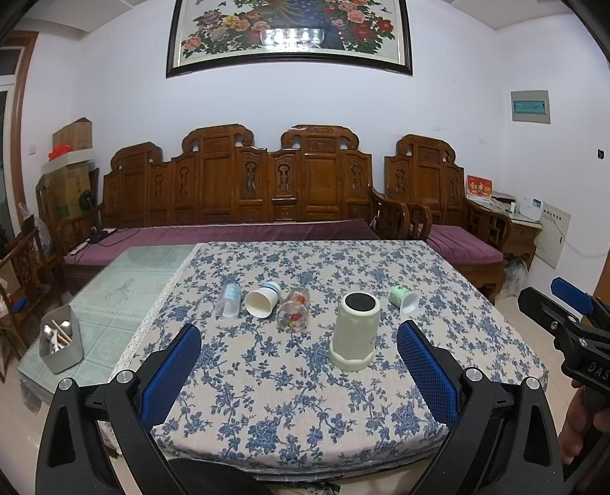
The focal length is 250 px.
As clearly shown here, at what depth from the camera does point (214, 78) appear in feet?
4.407

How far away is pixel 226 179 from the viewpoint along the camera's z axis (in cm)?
155.1

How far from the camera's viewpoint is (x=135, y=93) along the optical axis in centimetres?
129.5

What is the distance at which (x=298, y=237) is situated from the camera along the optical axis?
133.7 cm

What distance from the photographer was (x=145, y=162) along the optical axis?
1.481 meters

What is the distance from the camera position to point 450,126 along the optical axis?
1506 mm

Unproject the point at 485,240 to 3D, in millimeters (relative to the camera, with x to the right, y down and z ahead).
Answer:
(1252, -58, 1355)

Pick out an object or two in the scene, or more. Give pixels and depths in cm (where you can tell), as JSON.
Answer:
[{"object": "small green cup", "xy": [403, 297], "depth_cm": 55.4}, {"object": "metal utensil box", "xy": [60, 343]}, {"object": "flowered tablecloth", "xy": [283, 387], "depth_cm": 37.9}, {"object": "clear plastic cup", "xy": [229, 299]}, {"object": "tall cream cup", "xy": [355, 332], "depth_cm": 38.1}, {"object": "white paper cup", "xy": [262, 299], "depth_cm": 54.4}]

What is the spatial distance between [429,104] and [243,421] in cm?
207.3

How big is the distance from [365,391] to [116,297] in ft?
2.418

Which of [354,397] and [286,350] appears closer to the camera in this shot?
[354,397]

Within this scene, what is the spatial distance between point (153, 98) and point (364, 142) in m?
1.624

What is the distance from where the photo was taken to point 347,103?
4.811 ft

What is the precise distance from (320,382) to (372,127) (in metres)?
1.637

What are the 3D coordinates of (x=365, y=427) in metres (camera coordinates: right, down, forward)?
(0.098, 0.283, 0.301)

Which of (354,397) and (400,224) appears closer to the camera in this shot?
(354,397)

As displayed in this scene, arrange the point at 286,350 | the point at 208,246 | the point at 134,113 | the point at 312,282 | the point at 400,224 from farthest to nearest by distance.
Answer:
1. the point at 134,113
2. the point at 400,224
3. the point at 208,246
4. the point at 312,282
5. the point at 286,350

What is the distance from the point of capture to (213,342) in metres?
0.470
